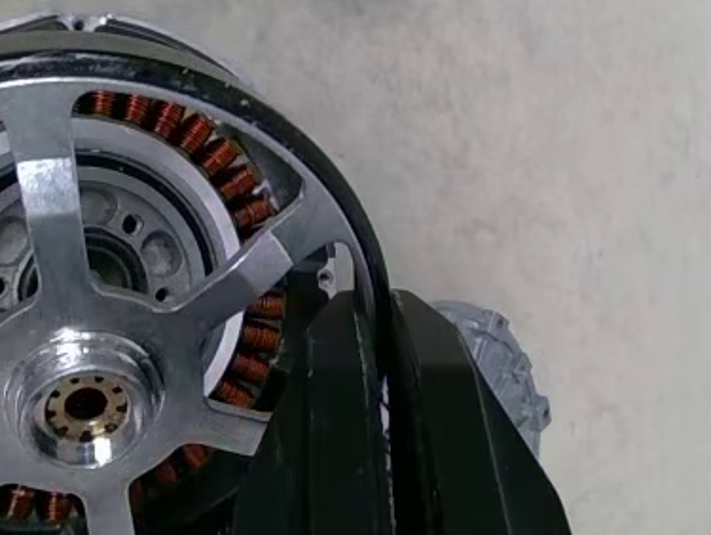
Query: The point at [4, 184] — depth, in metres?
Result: 0.084 metres or so.
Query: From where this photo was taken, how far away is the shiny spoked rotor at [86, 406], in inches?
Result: The camera is 3.5 inches from the shiny spoked rotor at [86, 406].
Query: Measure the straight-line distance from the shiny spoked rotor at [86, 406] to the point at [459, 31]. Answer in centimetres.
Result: Roughly 13.6 centimetres.
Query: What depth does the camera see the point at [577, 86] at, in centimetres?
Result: Its depth is about 20.6 centimetres.
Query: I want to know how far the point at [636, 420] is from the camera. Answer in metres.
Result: Estimated at 0.210 metres.
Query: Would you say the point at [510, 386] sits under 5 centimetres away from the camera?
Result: No.
